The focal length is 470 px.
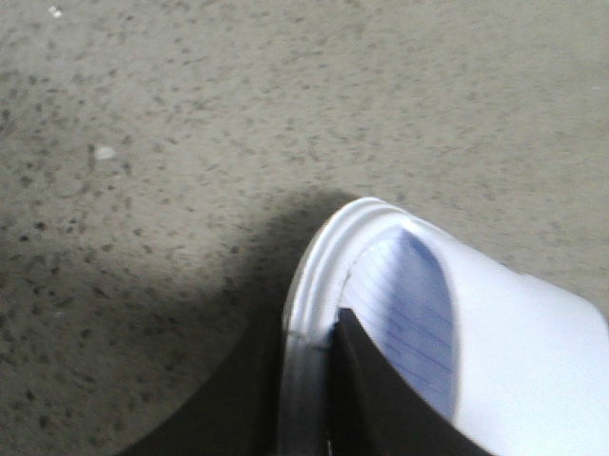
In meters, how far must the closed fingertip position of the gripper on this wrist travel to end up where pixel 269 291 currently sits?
0.035

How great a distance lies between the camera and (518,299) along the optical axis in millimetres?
164

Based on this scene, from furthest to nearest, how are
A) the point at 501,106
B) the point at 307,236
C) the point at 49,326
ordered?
the point at 501,106, the point at 307,236, the point at 49,326

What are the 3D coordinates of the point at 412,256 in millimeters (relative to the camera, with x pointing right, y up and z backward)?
(34, -15, -148)

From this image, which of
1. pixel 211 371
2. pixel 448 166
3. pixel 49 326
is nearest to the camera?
pixel 49 326

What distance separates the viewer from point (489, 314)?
5.93 inches

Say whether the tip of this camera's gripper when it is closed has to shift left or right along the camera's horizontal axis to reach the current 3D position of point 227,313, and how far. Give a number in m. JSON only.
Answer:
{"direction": "left", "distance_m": 0.022}

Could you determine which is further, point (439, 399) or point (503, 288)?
point (503, 288)

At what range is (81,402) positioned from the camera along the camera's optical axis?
0.364 ft

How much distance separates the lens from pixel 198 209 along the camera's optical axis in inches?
5.36

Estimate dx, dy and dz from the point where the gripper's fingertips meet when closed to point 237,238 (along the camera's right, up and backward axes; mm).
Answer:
(-20, 24, -27)

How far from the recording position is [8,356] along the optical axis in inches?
4.05

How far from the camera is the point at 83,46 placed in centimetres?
12.0

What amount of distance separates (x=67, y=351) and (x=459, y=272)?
11.4cm

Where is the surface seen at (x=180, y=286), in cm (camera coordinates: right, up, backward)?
(-3.5, -2.1, -13.0)

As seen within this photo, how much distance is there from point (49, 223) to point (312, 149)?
0.088m

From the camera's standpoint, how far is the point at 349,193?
17.7 centimetres

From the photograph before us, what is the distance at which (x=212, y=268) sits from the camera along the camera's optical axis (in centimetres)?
13.7

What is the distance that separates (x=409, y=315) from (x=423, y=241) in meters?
0.024

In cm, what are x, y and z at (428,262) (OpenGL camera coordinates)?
(3.9, -1.7, -14.9)

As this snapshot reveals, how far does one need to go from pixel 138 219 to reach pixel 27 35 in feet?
0.167

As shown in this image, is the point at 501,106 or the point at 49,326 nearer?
the point at 49,326

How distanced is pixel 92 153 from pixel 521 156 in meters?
0.234

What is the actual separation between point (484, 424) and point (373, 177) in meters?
0.094

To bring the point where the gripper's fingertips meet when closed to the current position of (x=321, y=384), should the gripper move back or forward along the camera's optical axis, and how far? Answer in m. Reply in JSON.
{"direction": "back", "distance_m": 0.020}

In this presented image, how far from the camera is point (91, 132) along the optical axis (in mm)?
120
